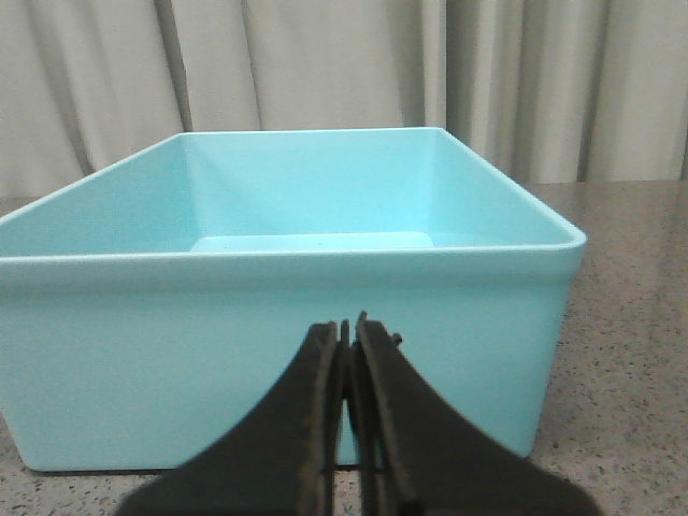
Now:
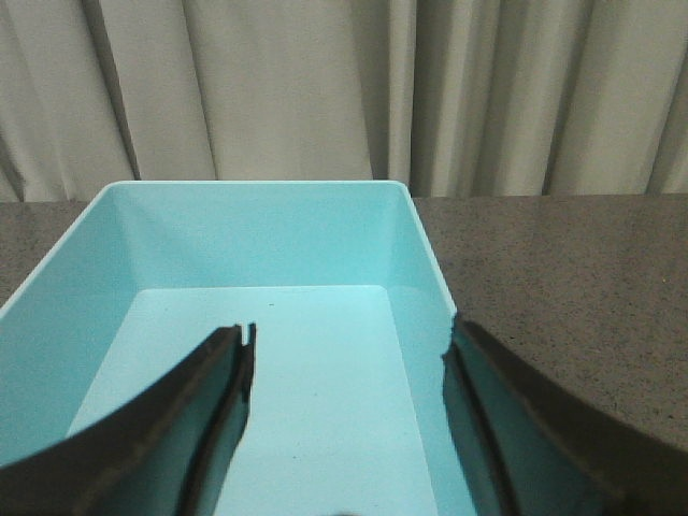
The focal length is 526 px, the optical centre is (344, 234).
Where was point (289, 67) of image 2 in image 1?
[335, 62]
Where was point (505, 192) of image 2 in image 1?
[541, 180]
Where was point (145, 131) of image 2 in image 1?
[206, 122]
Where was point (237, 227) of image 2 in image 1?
[290, 174]
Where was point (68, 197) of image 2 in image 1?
hidden
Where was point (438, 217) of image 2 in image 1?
hidden
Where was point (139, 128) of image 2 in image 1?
[201, 119]
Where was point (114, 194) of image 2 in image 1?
[184, 142]
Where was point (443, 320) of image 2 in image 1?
[485, 187]
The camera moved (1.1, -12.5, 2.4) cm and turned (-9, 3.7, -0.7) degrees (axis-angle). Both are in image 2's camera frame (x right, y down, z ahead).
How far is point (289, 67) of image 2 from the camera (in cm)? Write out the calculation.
Same point in image 1: (335, 62)
Lens distortion: small
Corrected for the turn = (335, 62) rotated by (9, -3.7, 0.7) degrees = (302, -36)
Parallax in y = -36 - 67 = -103 px
Pixels from centre = -36 - 234 = -270 px
Depth = (focal length * move down - pixels from centre * move ahead) / parallax = (526 * (-12.5) - (-270) * 2.4) / (-103) = (-6575 - (-648)) / (-103) = -5927 / (-103) = 57.5 cm
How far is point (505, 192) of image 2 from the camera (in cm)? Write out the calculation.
Same point in image 1: (541, 180)
Lens distortion: small
Corrected for the turn = (541, 180) rotated by (9, -3.7, 0.7) degrees = (509, 99)
Parallax in y = 99 - 192 = -93 px
Pixels from centre = 99 - 234 = -135 px
Depth = (focal length * move down - pixels from centre * move ahead) / parallax = (526 * (-12.5) - (-135) * 2.4) / (-93) = (-6575 - (-324)) / (-93) = -6251 / (-93) = 67.2 cm
